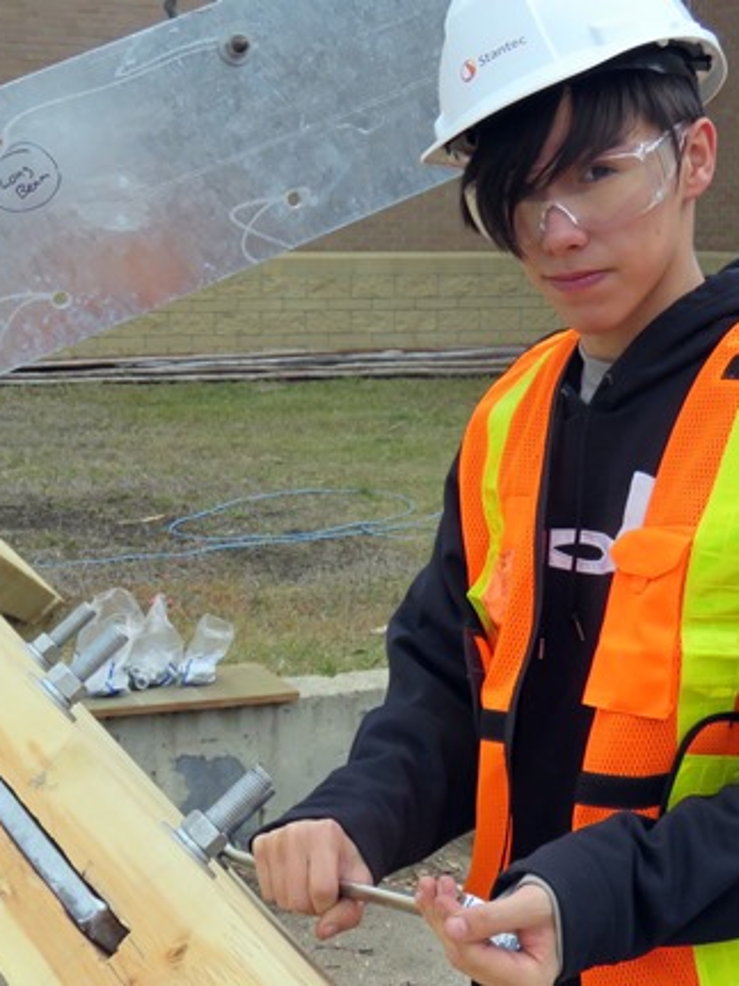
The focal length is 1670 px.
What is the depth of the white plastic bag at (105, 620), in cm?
530.9
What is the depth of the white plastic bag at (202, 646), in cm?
536.3
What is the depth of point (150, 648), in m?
5.289
